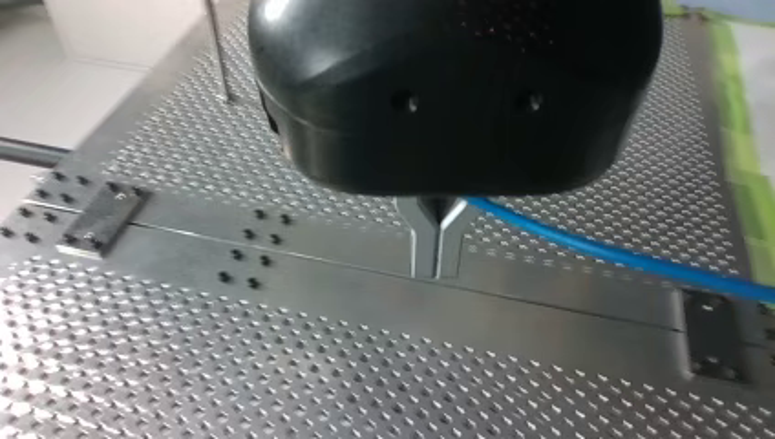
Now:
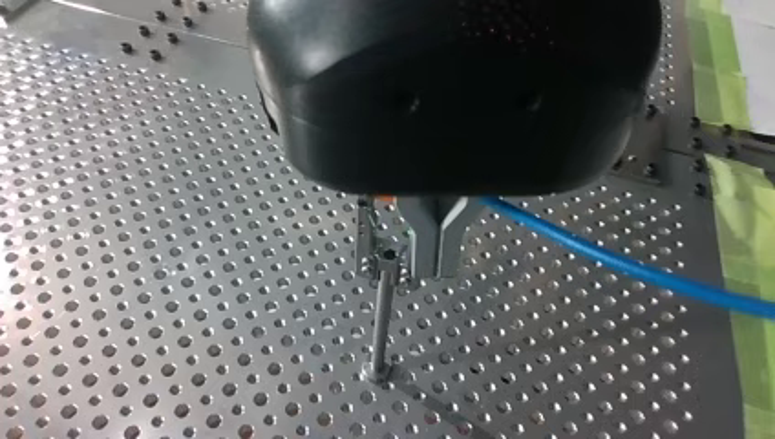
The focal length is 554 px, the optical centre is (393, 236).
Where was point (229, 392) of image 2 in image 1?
out of view
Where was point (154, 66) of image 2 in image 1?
[253, 296]
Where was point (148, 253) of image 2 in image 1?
out of view
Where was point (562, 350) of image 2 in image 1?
out of view
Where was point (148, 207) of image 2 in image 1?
out of view
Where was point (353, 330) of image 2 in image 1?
out of view
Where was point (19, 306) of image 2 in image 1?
out of view
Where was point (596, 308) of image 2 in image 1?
out of view
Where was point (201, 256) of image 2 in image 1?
out of view
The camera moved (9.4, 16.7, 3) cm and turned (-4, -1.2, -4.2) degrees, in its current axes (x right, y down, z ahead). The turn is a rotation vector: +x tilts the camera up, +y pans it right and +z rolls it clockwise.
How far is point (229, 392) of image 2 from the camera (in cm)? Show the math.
Same point in image 1: out of view, so can't triangulate
Depth by eye ≈ 33.8 cm
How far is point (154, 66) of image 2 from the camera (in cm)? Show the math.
Same point in image 1: (253, 296)
Lens distortion: small
Corrected for the turn = (253, 296) rotated by (4, 1.2, 4.2) degrees = (263, 247)
Parallax in y = 247 - 66 = 181 px
Pixels from centre = 247 - 236 = 11 px
Depth = (focal length · move down - pixels from centre · move ahead) / parallax = (554 · 16.7 - 11 · 3) / 181 = (9251.8 - 33) / 181 = 9218.8 / 181 = 50.9 cm
